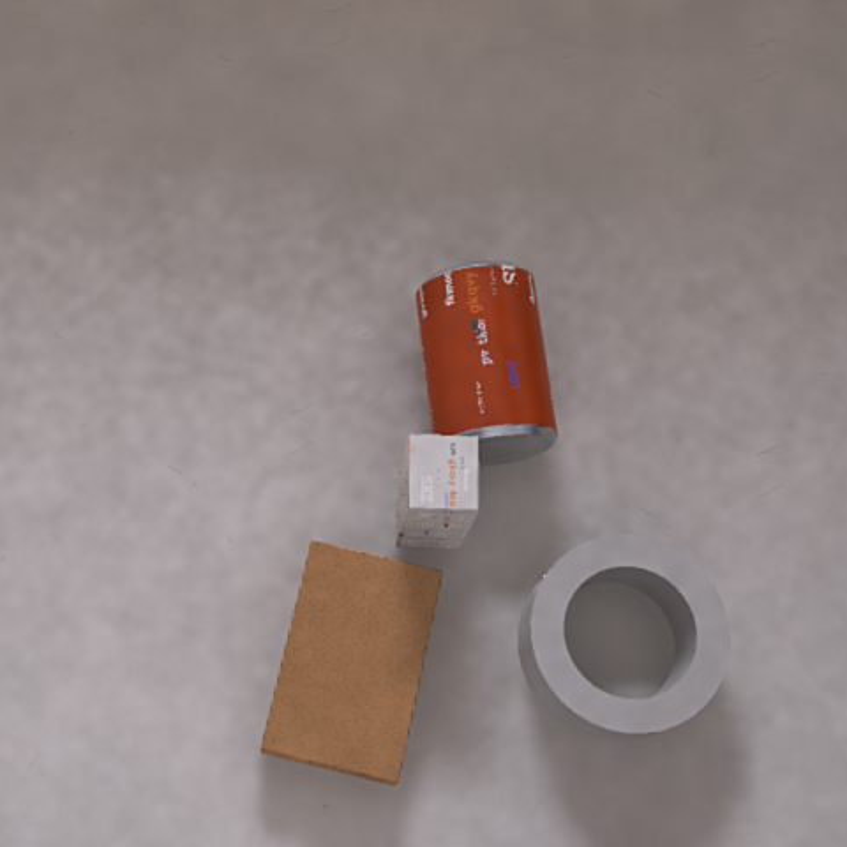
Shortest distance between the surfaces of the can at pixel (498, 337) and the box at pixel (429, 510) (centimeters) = 0.6
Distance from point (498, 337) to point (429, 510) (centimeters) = 12.0
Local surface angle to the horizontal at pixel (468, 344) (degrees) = 23
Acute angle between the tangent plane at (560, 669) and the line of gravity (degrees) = 90
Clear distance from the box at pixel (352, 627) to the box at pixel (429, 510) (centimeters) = 1.5
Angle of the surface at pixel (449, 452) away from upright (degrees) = 90
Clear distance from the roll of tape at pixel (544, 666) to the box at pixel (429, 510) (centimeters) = 5.1
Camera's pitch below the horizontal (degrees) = 72
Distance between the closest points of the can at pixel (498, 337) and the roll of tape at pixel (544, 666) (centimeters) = 6.2
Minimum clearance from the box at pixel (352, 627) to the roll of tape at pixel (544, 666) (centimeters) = 5.3
